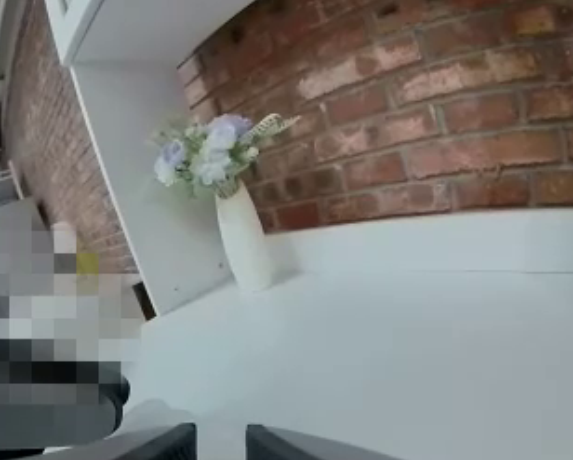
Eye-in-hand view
farther one between point (307, 81) and point (199, 125)	Point (307, 81)
straight-line distance point (164, 32) to point (199, 125)	21.6 cm
far object point (224, 280) vs point (348, 289)	Point (224, 280)
